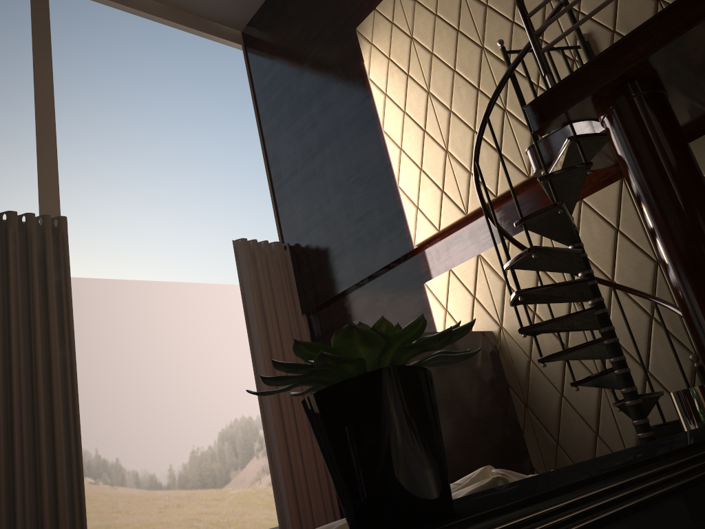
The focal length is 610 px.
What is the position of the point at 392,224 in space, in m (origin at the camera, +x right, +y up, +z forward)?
(0.36, 0.36, 5.50)

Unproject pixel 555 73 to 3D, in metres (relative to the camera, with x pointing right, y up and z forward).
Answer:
(1.32, 1.24, 3.97)

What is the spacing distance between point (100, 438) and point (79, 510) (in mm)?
1036

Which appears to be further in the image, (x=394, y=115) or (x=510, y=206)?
(x=394, y=115)

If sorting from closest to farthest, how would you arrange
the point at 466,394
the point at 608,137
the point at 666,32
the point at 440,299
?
the point at 666,32 < the point at 608,137 < the point at 466,394 < the point at 440,299

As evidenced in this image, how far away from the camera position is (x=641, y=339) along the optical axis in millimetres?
3738

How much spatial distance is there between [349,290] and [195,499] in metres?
2.43

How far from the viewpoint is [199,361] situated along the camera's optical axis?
6.29 m

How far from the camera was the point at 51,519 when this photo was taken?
433 cm

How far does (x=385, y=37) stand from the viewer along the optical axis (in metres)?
5.66

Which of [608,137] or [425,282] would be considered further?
[425,282]

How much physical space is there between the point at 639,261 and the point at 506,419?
1.39 meters

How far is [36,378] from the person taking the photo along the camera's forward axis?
4581 millimetres

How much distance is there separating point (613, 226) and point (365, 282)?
248 cm

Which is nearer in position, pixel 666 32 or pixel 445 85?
pixel 666 32

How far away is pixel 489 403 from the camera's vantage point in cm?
422

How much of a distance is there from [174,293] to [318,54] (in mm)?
2959

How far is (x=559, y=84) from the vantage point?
10.2 feet

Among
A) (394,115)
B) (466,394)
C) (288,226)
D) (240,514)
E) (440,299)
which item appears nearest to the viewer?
(466,394)

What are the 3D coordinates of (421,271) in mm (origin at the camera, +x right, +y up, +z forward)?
(594, -57, 5291)

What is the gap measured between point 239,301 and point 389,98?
9.33 feet

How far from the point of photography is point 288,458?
571cm

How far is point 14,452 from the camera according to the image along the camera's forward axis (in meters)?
4.31
